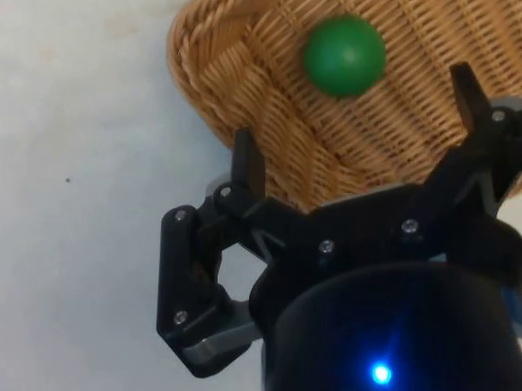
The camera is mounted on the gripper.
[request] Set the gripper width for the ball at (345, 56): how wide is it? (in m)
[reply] Probably around 0.045 metres.
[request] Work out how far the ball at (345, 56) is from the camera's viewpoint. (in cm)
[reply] Maybe 30.6 centimetres.
